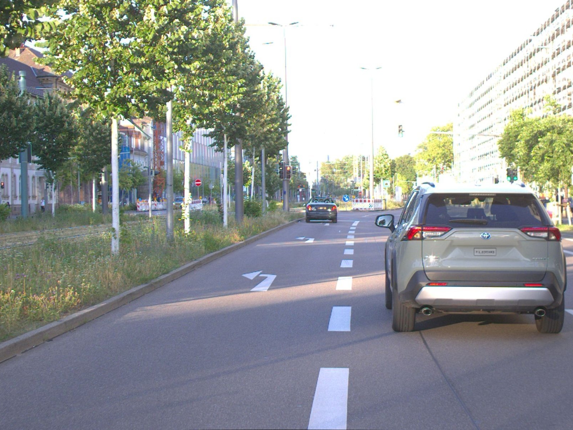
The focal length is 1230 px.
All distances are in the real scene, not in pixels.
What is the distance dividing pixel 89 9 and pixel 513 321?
12552mm

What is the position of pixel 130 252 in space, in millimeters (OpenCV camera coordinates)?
(-2920, 695, 23038)

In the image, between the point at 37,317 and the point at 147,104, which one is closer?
the point at 37,317

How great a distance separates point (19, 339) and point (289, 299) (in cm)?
649

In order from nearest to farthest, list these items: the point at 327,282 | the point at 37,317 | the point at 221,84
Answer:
1. the point at 37,317
2. the point at 327,282
3. the point at 221,84

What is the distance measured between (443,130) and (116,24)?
188ft

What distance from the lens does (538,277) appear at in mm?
12074

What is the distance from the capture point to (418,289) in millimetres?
12334

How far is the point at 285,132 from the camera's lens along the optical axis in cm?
5279

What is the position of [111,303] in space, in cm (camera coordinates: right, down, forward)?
(-222, 112, 1557)

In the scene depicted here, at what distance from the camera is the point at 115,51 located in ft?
75.2

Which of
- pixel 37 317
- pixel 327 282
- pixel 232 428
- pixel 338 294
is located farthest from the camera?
pixel 327 282

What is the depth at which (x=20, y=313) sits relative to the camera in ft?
43.4

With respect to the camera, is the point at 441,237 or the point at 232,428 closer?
the point at 232,428

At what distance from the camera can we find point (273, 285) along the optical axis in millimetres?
20244

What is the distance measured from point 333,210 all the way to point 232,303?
1916 inches

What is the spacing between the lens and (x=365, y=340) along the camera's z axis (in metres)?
12.8

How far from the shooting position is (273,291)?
750 inches

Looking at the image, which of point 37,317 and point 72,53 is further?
point 72,53

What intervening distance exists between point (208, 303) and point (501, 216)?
5458mm

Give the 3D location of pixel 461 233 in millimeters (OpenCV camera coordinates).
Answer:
(1724, 185, 12128)

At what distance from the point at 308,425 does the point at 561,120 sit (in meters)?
49.2

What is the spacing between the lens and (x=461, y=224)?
12145mm
